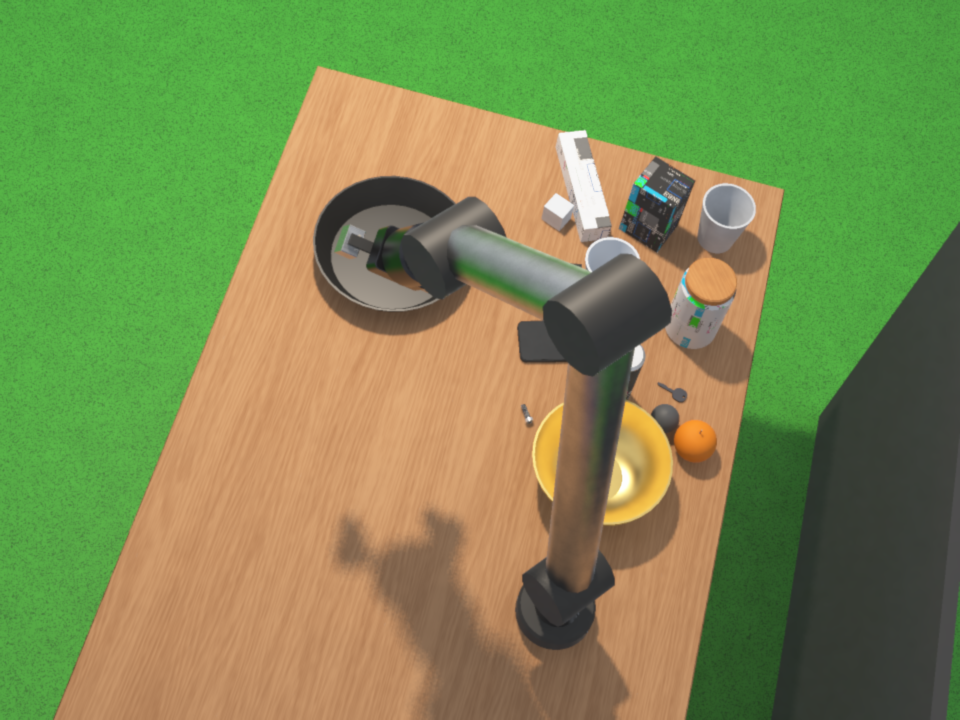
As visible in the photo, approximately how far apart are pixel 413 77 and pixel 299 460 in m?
1.470

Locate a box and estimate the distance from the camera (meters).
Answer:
[656, 204], 2.084 meters

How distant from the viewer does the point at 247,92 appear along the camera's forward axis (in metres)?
3.137

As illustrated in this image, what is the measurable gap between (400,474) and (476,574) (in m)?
0.180

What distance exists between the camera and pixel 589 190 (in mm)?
2174

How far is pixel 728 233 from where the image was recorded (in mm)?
2118

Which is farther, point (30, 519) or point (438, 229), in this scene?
point (30, 519)

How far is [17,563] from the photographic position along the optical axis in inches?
102.13

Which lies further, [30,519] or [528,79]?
[528,79]

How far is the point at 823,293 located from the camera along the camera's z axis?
302.7 centimetres

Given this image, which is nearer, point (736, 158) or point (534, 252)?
point (534, 252)

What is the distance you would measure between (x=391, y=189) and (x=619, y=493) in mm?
592

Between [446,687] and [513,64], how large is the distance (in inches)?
70.99

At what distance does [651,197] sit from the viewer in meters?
2.079

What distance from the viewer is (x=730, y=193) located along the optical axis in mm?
2151

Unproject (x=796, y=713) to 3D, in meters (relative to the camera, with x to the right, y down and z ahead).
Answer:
(0.549, 0.614, 2.413)

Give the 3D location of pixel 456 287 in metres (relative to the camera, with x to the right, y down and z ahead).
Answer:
(-0.025, -0.078, 1.502)

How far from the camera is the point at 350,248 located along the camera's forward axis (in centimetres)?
164.5
